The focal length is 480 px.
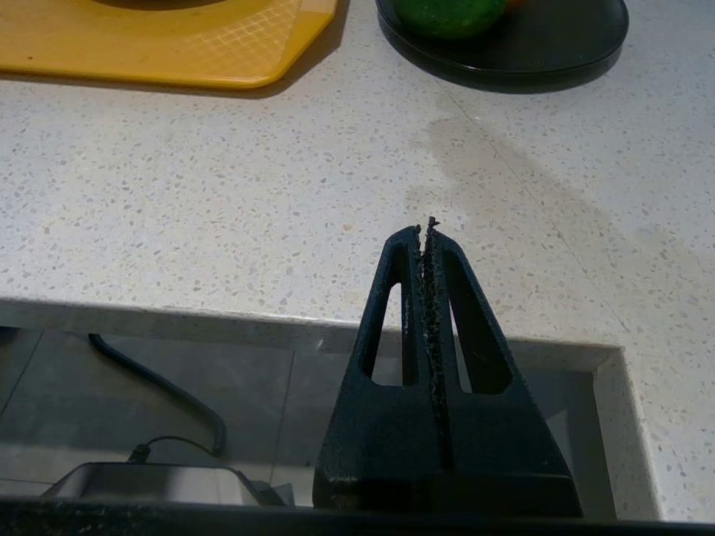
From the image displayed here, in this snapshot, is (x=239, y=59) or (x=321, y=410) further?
(x=321, y=410)

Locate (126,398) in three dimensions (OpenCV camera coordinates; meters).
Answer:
(-0.510, 0.290, 1.081)

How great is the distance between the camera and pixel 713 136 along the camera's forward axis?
1.064 feet

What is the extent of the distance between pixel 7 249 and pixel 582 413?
0.323 meters

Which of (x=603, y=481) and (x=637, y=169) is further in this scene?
(x=637, y=169)

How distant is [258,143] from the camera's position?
1.028ft

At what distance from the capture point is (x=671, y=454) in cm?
21.4

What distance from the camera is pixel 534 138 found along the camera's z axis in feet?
1.048

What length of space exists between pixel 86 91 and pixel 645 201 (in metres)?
0.381

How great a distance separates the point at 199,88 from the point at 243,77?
0.032 metres

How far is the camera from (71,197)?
0.288 metres

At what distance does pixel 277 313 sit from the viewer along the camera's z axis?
0.814 feet

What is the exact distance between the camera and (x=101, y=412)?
1.061 m

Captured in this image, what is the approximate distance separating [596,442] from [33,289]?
0.303 meters

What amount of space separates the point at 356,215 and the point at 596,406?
0.546 ft

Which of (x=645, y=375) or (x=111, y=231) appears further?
(x=111, y=231)

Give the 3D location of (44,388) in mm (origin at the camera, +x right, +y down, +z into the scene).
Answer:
(-703, 273, 1102)

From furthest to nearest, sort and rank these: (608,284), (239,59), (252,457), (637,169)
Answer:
1. (252,457)
2. (239,59)
3. (637,169)
4. (608,284)

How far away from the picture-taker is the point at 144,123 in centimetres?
32.3

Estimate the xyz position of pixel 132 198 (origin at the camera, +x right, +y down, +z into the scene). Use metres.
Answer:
(-0.131, -0.041, 0.288)

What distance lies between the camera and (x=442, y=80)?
1.148 ft

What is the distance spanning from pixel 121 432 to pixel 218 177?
937mm

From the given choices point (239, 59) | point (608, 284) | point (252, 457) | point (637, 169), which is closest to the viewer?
point (608, 284)
